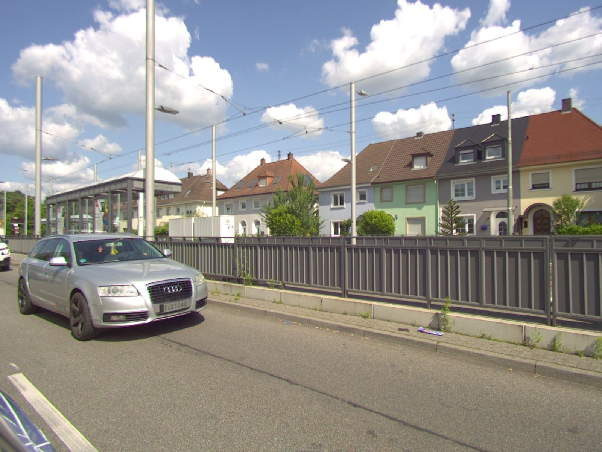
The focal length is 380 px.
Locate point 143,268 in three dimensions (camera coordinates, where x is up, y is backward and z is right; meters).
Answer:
(-0.66, -6.01, -2.48)

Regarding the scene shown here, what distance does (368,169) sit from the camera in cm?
3778

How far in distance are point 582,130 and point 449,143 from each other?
33.4 feet

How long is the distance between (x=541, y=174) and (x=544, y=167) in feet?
2.12

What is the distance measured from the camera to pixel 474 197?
29706 mm

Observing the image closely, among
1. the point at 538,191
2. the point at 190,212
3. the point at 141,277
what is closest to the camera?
the point at 141,277

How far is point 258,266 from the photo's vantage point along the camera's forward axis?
290 inches

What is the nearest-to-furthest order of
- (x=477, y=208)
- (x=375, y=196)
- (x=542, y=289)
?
1. (x=542, y=289)
2. (x=477, y=208)
3. (x=375, y=196)

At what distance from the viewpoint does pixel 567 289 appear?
3.95m

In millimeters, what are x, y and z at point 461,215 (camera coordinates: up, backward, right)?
(834, -30342, 13107)

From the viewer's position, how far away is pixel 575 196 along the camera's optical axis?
83.1ft

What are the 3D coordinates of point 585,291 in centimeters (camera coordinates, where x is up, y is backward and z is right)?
(-66, -384, 296)

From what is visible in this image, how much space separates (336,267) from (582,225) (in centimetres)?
2696

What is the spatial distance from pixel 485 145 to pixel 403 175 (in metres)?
7.14

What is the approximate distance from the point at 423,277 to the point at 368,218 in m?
25.2

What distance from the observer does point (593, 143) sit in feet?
84.3

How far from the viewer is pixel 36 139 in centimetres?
1896

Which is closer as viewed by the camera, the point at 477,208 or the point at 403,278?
the point at 403,278

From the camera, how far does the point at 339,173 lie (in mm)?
40472

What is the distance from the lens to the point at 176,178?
12901mm

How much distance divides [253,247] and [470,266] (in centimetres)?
420

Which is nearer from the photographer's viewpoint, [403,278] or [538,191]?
[403,278]

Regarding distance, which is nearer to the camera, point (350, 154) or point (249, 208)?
point (350, 154)
